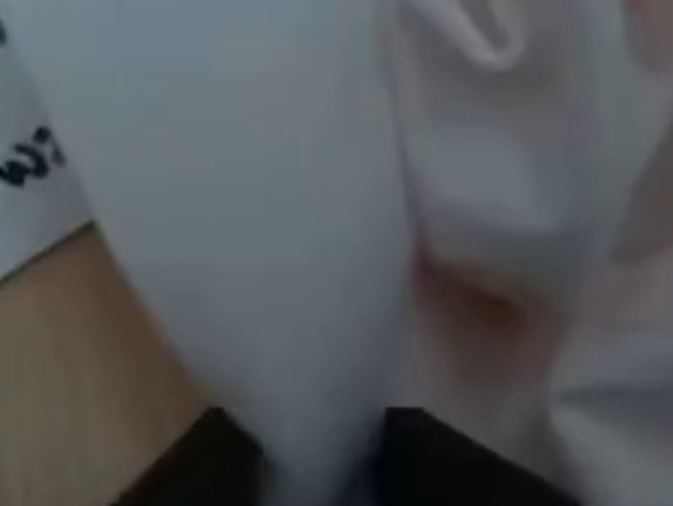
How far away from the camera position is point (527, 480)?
0.086 metres

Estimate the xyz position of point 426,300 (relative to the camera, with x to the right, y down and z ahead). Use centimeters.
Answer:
(1.0, 0.6, 12.0)

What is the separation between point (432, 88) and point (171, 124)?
30mm

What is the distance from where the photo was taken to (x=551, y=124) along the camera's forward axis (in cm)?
11.4

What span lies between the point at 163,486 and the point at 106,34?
5.3 cm

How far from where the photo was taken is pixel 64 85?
0.105 meters

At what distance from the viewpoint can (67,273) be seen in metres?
0.105

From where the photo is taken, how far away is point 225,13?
11.4 centimetres

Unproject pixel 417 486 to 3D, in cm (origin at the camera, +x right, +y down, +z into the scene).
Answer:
(0.7, 2.2, 9.1)

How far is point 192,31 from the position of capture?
11.2 cm

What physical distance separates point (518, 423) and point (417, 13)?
0.160 feet

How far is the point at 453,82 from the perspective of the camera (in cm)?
11.4

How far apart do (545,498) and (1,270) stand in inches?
2.35

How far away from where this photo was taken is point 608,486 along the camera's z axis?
109 millimetres

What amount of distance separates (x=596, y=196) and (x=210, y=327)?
0.151 ft

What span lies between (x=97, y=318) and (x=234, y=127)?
0.027m

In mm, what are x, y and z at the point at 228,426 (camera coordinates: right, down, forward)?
(-11, 18, 98)

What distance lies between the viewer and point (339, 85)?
0.118 m
